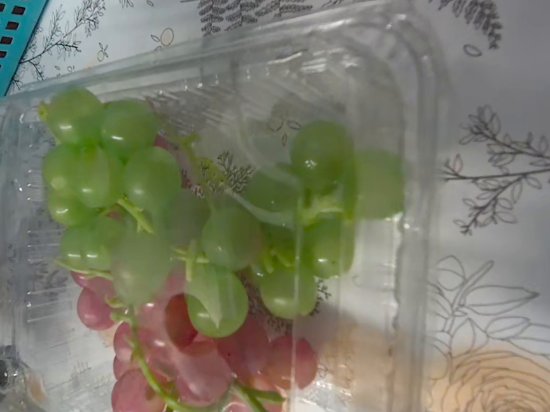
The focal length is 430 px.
Point <117, 16> closer than point <470, 76>? nope
Judging by depth only, is point <448, 240> nearer to the viewer than point <193, 21>? yep
What distance is point <275, 354> from the camera at, in cm? A rough figure will do. roughly 16 centimeters
camera to point <214, 404> distance pls
Report lengths in cm. A rough figure will do. roughly 15 centimeters
What's the z-distance of point <471, 302> from the camera, in cm? A rough figure will do. roughly 14 centimeters
